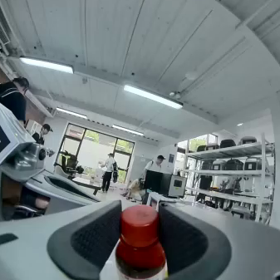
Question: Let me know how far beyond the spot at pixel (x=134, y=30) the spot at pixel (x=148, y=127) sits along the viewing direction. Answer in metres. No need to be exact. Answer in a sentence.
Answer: The depth offset of the spot at pixel (x=148, y=127) relative to the spot at pixel (x=134, y=30) is 3.3m.

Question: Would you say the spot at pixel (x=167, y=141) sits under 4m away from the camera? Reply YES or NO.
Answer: NO

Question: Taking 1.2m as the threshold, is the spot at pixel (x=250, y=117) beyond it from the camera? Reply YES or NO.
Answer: YES

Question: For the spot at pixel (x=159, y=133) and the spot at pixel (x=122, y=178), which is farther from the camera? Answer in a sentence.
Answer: For the spot at pixel (x=159, y=133) versus the spot at pixel (x=122, y=178), the deeper object is the spot at pixel (x=122, y=178).

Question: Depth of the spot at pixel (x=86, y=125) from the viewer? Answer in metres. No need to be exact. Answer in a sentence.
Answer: Along the camera's viewing axis, the spot at pixel (x=86, y=125) is 5.6m out.

